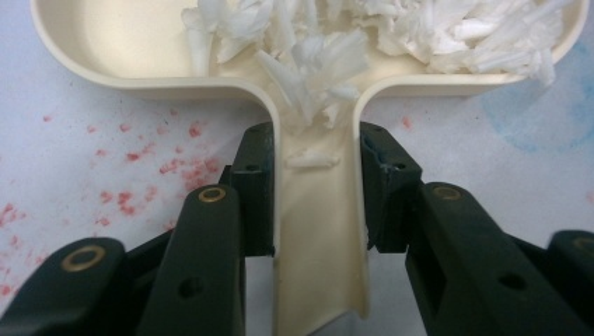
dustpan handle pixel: x=318, y=238
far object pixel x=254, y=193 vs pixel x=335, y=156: pixel x=335, y=156
